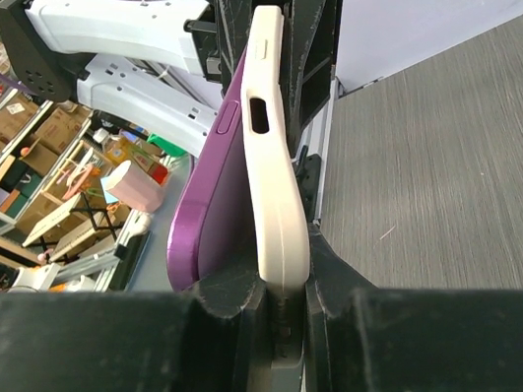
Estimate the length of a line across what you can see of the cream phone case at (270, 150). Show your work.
Physical size ≈ 1.1 cm
Endpoints: (245, 153), (287, 149)
Size in pixels = √((287 − 245)² + (153 − 149)²) = 42 px
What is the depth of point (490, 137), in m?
0.453
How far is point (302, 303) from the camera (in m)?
0.091
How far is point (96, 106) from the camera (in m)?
0.448
